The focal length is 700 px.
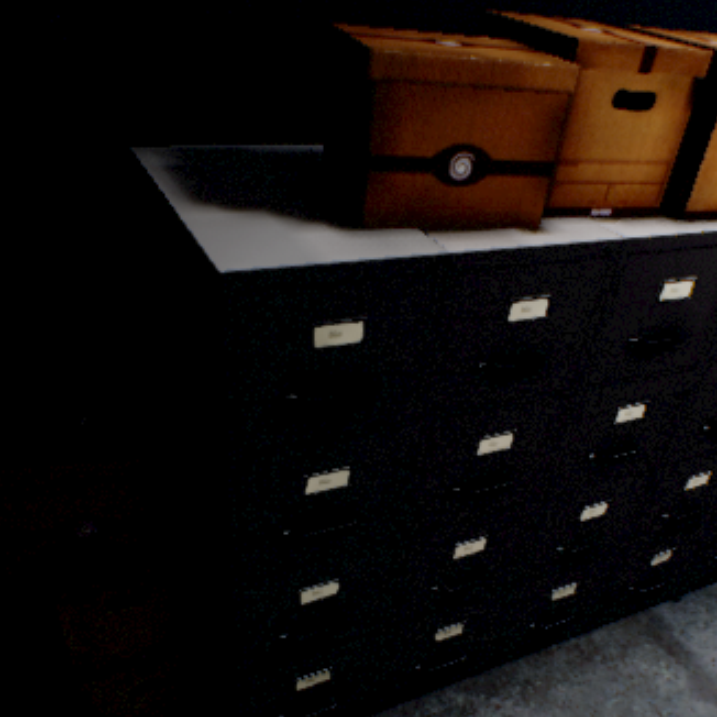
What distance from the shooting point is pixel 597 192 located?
145 cm

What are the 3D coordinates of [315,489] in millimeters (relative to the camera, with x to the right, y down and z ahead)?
(-79, 259, 1343)

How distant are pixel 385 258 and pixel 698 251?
0.74m

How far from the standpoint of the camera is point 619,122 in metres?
1.39

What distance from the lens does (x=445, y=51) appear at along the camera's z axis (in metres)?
1.21

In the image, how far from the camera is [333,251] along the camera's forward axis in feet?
3.84

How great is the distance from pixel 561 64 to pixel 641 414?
2.77ft

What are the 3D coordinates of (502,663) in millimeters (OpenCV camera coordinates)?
(446, 935, 2027)

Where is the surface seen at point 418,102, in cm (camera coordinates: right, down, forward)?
(10, -40, 120)

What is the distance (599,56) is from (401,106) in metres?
0.39

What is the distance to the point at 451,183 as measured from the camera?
1.28 metres

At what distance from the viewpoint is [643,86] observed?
137cm

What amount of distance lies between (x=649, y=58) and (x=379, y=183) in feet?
1.84

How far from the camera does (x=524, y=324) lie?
1.37 metres

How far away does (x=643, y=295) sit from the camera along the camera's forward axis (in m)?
1.48

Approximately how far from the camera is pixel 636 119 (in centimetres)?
140
